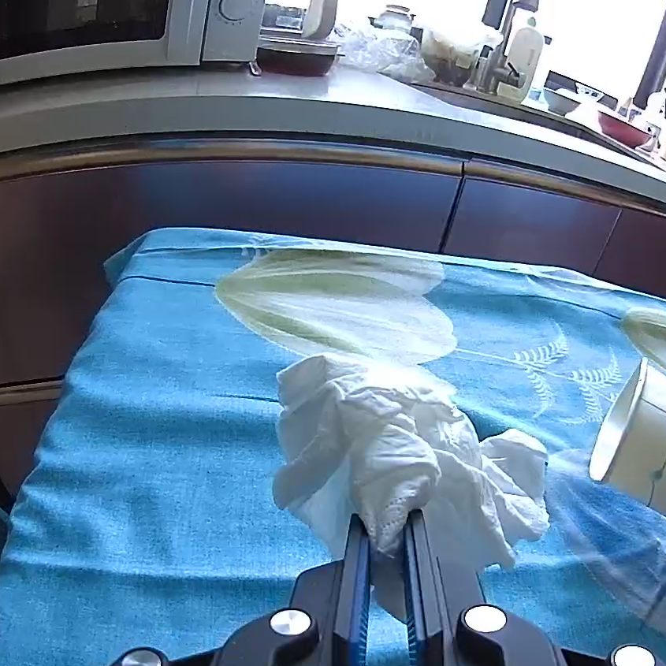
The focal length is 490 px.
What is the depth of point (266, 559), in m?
0.176
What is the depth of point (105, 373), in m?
0.219
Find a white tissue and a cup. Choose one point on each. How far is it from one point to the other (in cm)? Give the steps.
White tissue: pixel (375, 438), depth ≈ 12.2 cm
Cup: pixel (660, 438), depth ≈ 18.5 cm
Gap across the image ≈ 12.1 cm
Depth gap = 18.5 - 12.2 = 6.3 cm
Straight-line distance = √(gap across the image² + depth gap²) = √(12.1² + 6.3²) = 13.6 cm
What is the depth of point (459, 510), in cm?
12.8
